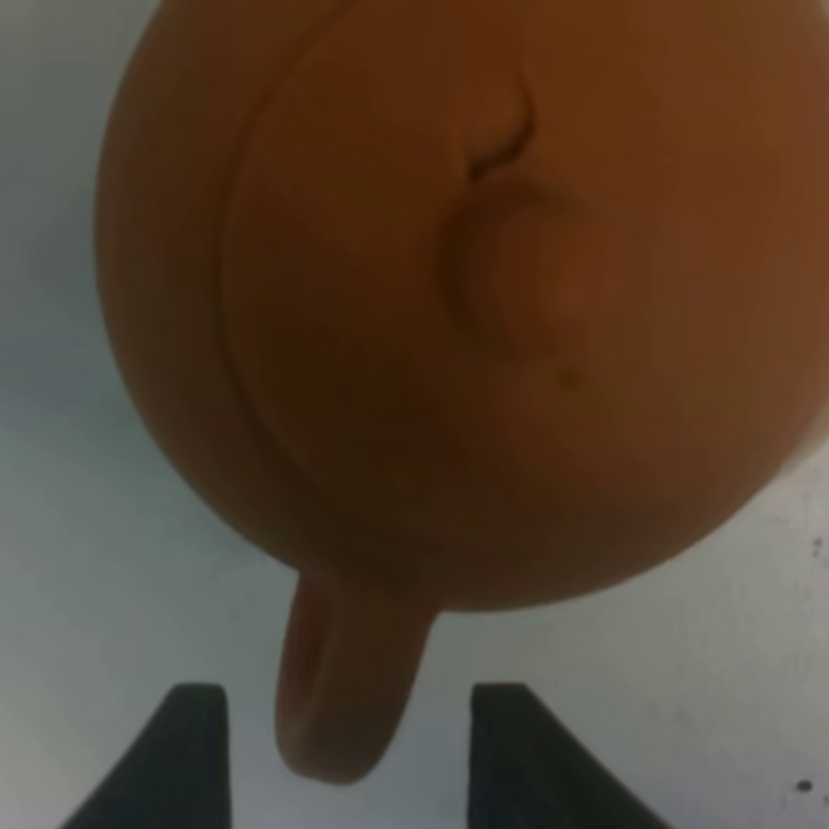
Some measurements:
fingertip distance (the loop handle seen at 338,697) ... 0.3 inches
